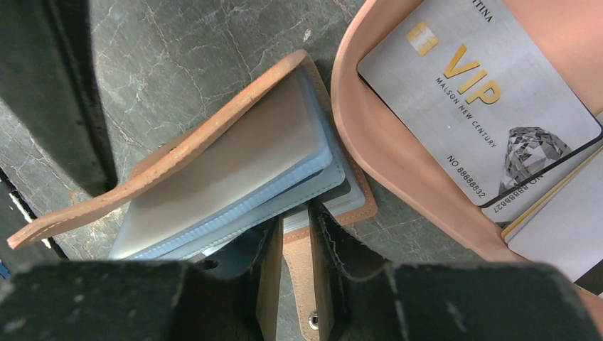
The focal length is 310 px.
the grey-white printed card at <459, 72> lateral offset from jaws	Right 7 centimeters
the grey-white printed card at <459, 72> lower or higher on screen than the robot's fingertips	Higher
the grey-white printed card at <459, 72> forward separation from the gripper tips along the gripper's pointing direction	3 centimeters
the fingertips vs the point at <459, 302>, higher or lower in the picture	Higher
